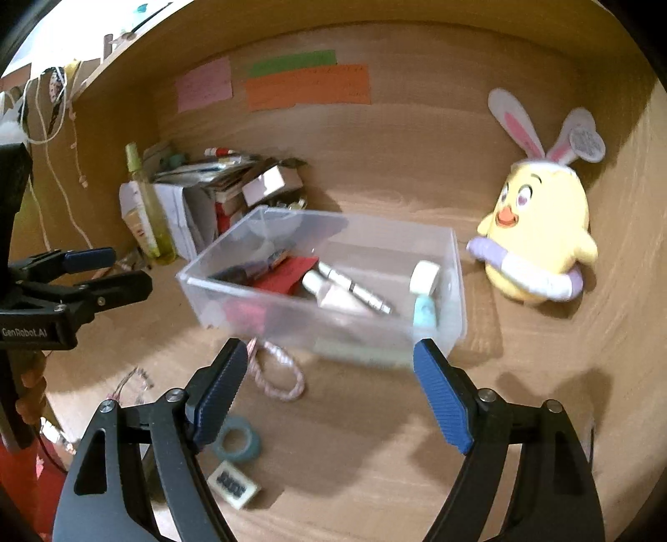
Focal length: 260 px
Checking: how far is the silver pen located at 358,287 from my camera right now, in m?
0.292 metres.

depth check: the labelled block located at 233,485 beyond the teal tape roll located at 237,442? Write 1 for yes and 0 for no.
0

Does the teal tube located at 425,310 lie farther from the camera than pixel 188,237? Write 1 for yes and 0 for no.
0

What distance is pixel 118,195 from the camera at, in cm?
37.4 centimetres.

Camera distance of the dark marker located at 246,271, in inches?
11.9 inches.

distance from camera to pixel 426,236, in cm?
28.5 centimetres.

